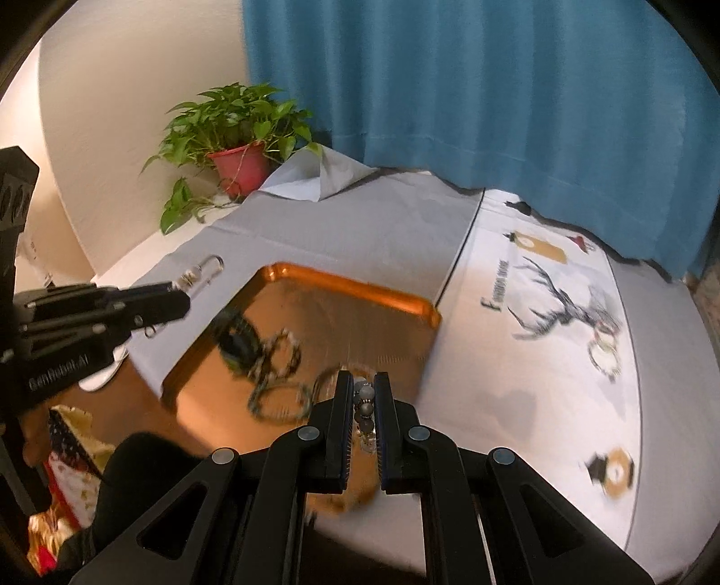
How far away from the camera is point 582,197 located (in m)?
0.409

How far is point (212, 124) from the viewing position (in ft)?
1.523

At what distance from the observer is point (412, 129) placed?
58.2 centimetres

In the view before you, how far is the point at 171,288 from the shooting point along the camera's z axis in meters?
0.145

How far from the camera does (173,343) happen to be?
30.4 cm

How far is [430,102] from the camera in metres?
0.519

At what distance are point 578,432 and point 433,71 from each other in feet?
2.287

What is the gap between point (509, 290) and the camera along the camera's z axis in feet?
1.151

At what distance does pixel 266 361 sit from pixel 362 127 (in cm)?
61.1

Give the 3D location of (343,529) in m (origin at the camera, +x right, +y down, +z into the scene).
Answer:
(-0.014, 0.184, 0.158)

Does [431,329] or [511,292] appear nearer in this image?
[431,329]

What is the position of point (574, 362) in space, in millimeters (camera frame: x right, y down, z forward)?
(259, 81, 255)

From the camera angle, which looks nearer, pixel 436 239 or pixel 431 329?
pixel 431 329

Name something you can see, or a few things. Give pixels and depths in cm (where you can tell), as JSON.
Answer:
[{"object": "printed white runner", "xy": [540, 338], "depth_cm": 28.6}, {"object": "bead bracelet", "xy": [365, 403]}, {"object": "tray", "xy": [341, 283], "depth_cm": 36.1}]

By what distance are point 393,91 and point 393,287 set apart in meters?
0.470

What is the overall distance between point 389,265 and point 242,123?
47.5 cm

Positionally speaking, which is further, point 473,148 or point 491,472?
point 473,148

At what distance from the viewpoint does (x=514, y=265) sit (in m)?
0.396
